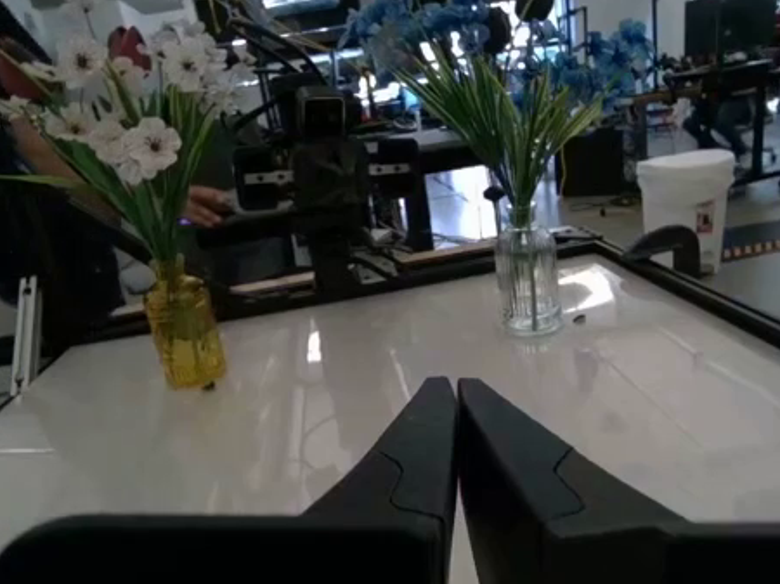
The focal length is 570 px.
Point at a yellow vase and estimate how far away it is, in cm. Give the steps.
Location: (177, 300)
Endpoints: (167, 264), (198, 387)
Size in pixels = √((198 - 167)² + (387 - 264)²) = 127 px
Real size ≈ 12.6 cm
Depth = focal length × real size / size in pixels = 570 × 12.6 / 127 = 56.6 cm
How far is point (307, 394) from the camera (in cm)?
51.8
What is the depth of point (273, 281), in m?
0.91
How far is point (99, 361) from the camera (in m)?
0.67
